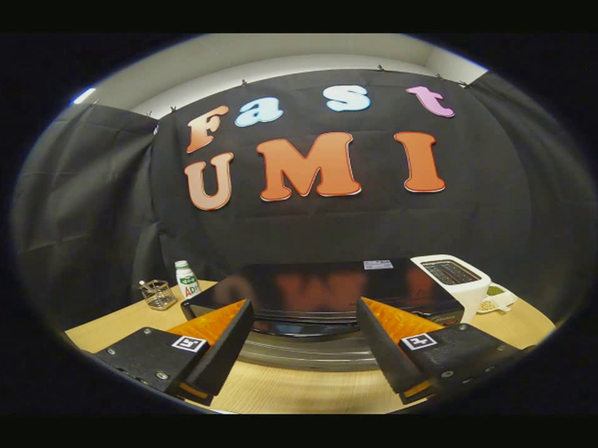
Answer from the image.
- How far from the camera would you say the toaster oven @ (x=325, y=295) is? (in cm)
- 25.7 centimetres
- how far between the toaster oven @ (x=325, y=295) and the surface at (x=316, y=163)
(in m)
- 0.550 metres
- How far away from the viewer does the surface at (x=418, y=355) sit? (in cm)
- 5.2 centimetres
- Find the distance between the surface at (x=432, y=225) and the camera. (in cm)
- 60.6 centimetres
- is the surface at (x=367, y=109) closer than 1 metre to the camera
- yep
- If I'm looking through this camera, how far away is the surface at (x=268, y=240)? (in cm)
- 77.5 centimetres
